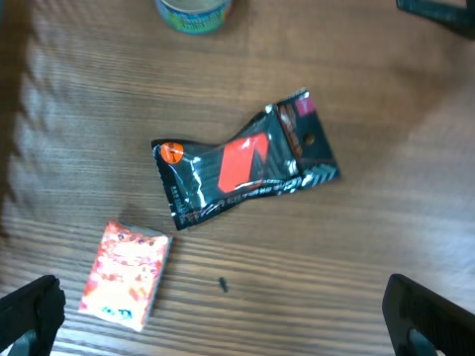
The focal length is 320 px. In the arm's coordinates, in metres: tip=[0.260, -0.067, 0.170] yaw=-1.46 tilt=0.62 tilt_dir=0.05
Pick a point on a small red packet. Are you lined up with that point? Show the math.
Small red packet: pixel (123, 281)
Going straight down, the gripper lands at: (213, 252)
Error right in the image ~ -0.067 m
Error up in the image ~ -0.020 m
Image right, in the arm's axes = (cos(yaw), sin(yaw)) = (cos(-1.46), sin(-1.46)) = (0.111, -0.994)
Image up, in the arm's axes = (-sin(yaw), cos(yaw)) = (0.994, 0.111)
Move = error right * image right + error up * image up = -0.067 * (0.111, -0.994) + (-0.020) * (0.994, 0.111) = (-0.027, 0.064) m
New position = tip + move = (0.260, -0.067) + (-0.027, 0.064) = (0.233, -0.003) m
Length of the move = sqrt((-0.027)**2 + 0.064**2) = 0.069 m
Lined up (within 0.02 m)? 0.069 >= 0.02, so no
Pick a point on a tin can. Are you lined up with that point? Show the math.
Tin can: pixel (196, 16)
Going straight down, the gripper lands at: (213, 252)
Error right in the image ~ -0.018 m
Error up in the image ~ 0.201 m
Image right, in the arm's axes = (cos(yaw), sin(yaw)) = (cos(-1.46), sin(-1.46)) = (0.111, -0.994)
Image up, in the arm's axes = (-sin(yaw), cos(yaw)) = (0.994, 0.111)
Move = error right * image right + error up * image up = -0.018 * (0.111, -0.994) + 0.201 * (0.994, 0.111) = (0.198, 0.040) m
New position = tip + move = (0.260, -0.067) + (0.198, 0.040) = (0.458, -0.027) m
Length of the move = sqrt(0.198**2 + 0.040**2) = 0.202 m
Lined up (within 0.02 m)? 0.202 >= 0.02, so no
